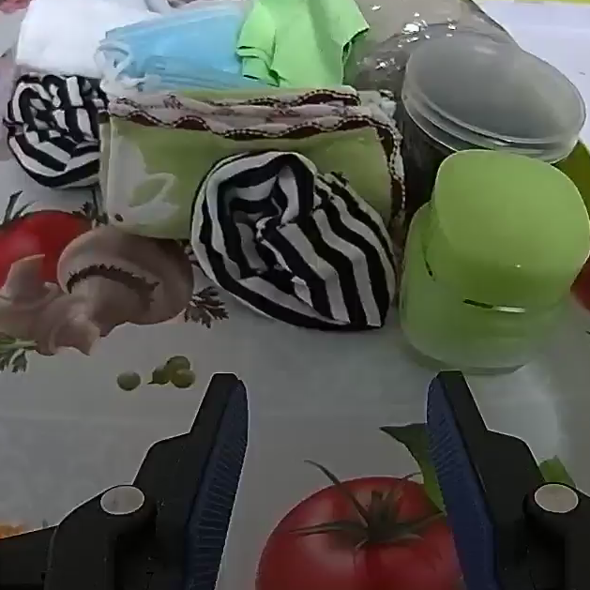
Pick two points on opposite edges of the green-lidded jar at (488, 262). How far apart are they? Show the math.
Actual size ≈ 7.3 cm
Endpoints: (437, 368), (538, 159)
Size in pixels = sqrt((538 - 437)^2 + (368 - 159)^2) = 232 px
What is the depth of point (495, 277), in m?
0.149
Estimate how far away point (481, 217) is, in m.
0.156
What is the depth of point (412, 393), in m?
0.185
